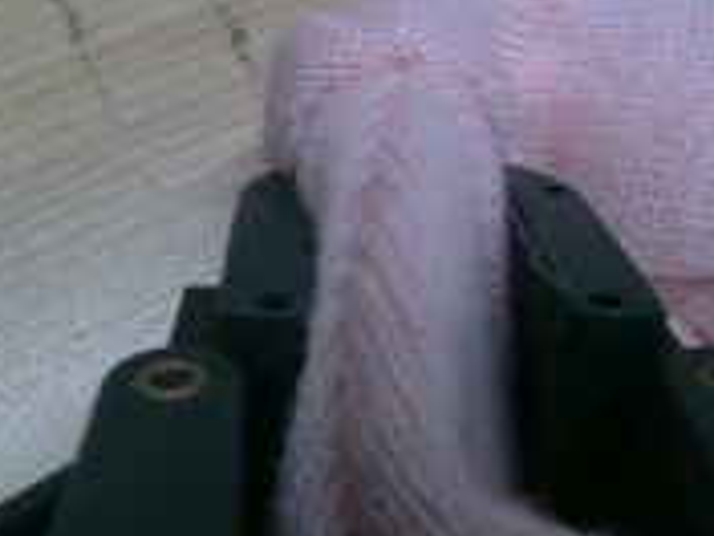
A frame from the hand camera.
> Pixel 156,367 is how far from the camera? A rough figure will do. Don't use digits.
Seventy-four millimetres.
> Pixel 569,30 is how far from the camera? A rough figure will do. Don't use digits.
One hundred four millimetres.
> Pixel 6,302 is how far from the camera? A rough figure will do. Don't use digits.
One hundred fourteen millimetres.
